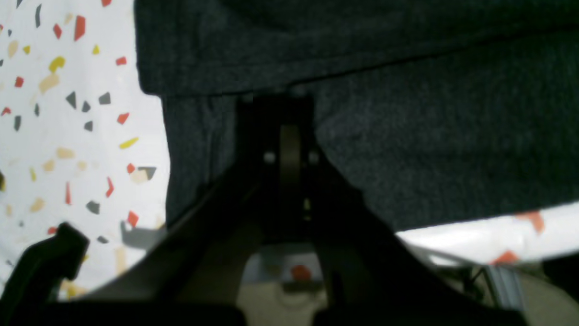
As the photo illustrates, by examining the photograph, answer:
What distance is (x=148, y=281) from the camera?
0.052 meters

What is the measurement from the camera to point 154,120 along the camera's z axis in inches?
5.82

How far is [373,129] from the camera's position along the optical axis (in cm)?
10.7

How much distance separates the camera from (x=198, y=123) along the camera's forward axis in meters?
0.132

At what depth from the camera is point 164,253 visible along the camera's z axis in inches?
2.31

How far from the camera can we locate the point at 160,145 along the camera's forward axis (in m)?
0.148
